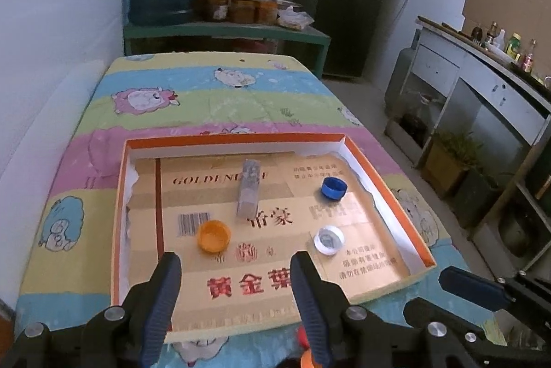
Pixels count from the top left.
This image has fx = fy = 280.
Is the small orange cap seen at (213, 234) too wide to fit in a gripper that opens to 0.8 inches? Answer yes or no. Yes
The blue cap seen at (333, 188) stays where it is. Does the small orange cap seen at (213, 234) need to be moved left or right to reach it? Right
